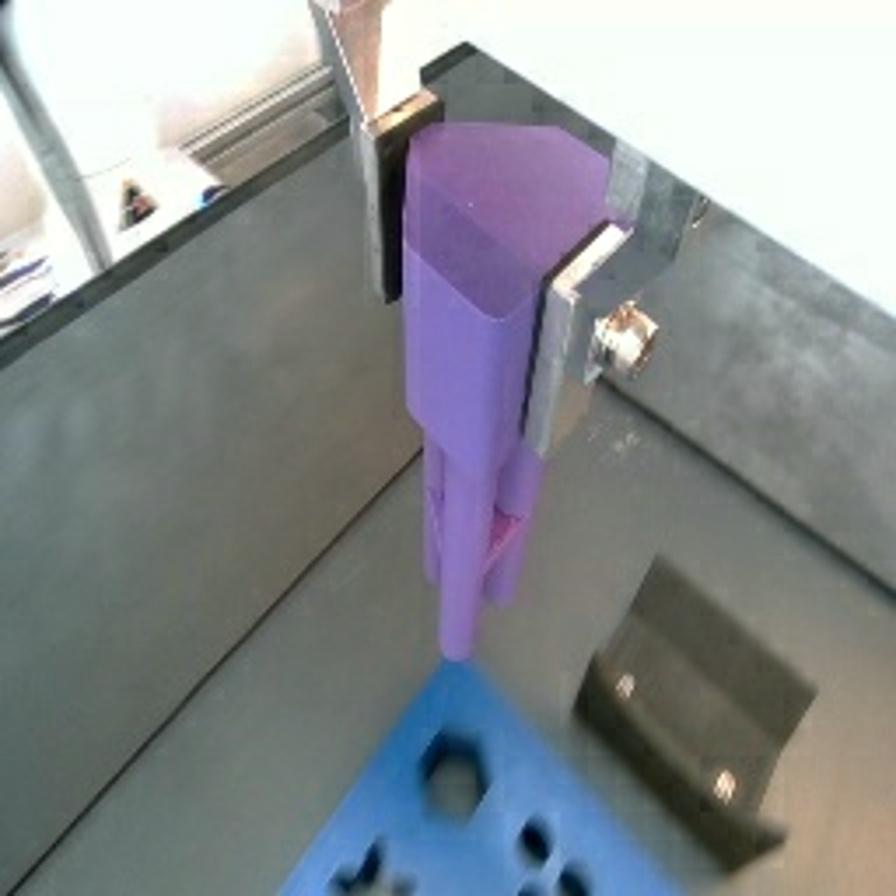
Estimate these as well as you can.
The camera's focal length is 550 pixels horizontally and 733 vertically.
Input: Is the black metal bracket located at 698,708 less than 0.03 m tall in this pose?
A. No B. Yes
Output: A
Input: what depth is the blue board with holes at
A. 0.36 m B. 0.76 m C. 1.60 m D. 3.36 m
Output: A
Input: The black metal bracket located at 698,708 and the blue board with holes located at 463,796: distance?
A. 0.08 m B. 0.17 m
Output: B
